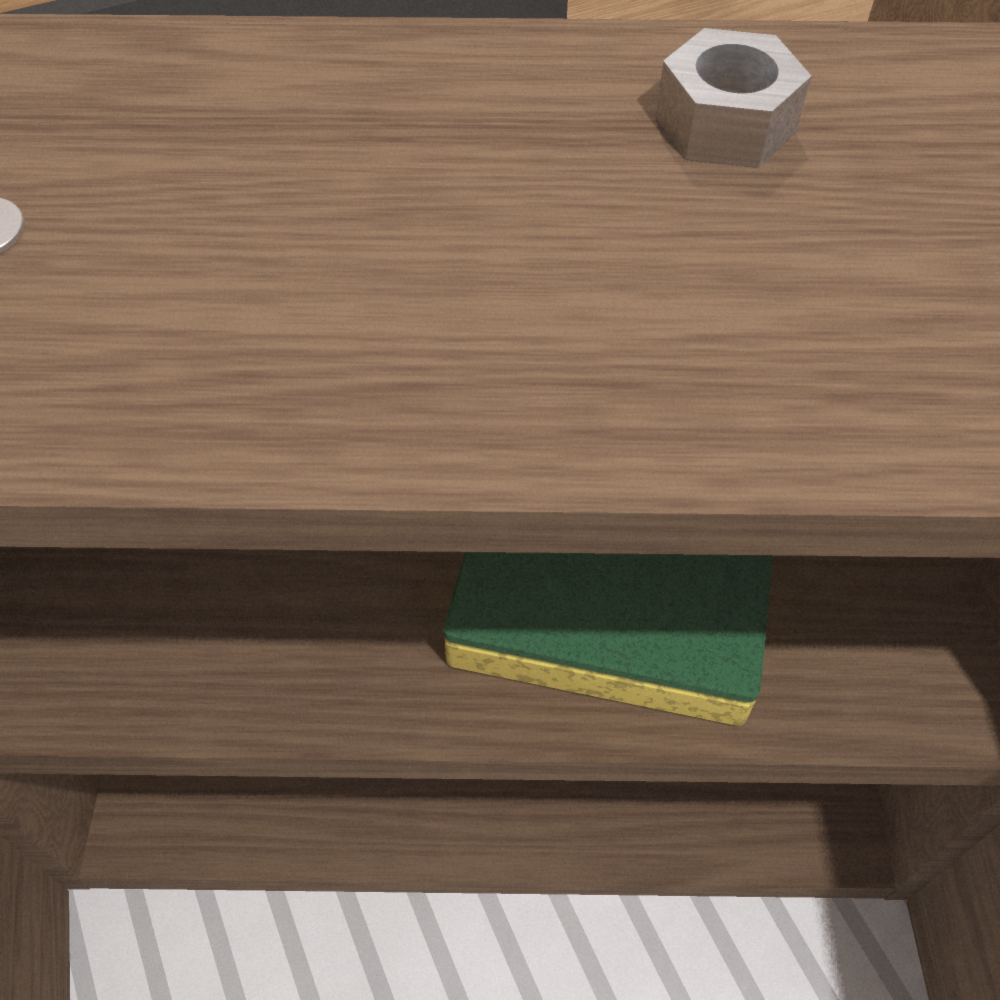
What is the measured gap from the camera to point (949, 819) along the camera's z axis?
1.284 feet

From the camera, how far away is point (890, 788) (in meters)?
0.451

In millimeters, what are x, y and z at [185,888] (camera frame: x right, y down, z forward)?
(-133, 164, 457)

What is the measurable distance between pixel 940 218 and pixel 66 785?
0.375 metres

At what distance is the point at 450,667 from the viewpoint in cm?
34.9

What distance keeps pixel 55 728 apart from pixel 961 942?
0.329 metres

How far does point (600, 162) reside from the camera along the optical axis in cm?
27.8

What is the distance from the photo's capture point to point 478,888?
0.451m

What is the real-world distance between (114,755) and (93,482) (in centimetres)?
14.2

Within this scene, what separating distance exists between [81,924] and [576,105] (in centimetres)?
37.8

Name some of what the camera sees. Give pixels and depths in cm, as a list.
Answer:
- sponge (618, 626): 33.0 cm

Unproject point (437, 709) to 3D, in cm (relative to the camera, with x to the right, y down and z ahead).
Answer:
(-2.0, 6.6, 34.1)

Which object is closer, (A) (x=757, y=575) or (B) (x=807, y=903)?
(A) (x=757, y=575)

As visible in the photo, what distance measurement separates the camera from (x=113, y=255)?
0.258 meters

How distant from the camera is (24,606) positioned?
361 mm

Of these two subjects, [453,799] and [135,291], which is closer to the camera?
[135,291]

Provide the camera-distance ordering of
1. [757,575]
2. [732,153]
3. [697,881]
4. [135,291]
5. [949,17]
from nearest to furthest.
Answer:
[135,291] → [732,153] → [757,575] → [697,881] → [949,17]

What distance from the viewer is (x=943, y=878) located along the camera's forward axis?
41.6 centimetres
